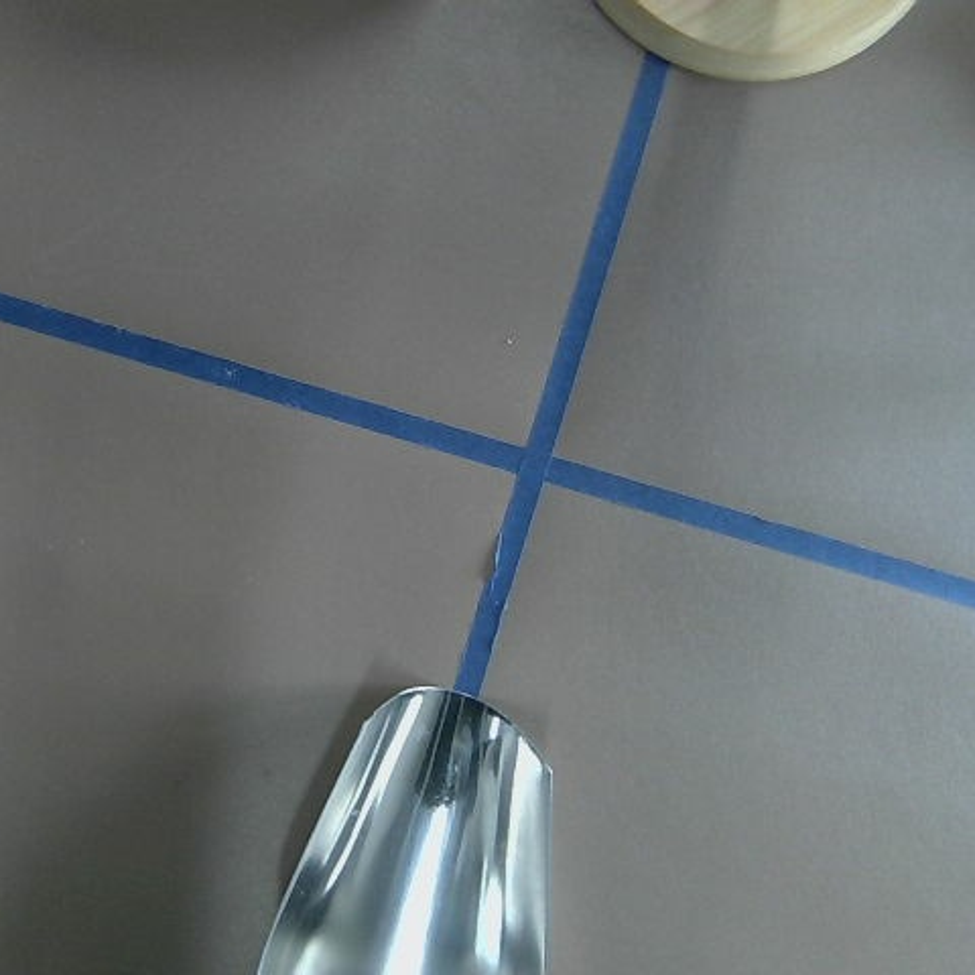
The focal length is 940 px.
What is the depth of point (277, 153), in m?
0.345
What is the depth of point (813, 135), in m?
0.350
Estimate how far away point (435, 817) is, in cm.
33.1
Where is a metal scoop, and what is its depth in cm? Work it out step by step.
Location: (423, 868)
Opposite edges: (313, 831), (549, 831)
Apparent size = 549 - 313 = 236 px
Actual size ≈ 8.5 cm
Distance from the camera = focal length * actual size / apparent size = 940 * 8.5 / 236 = 33.9 cm
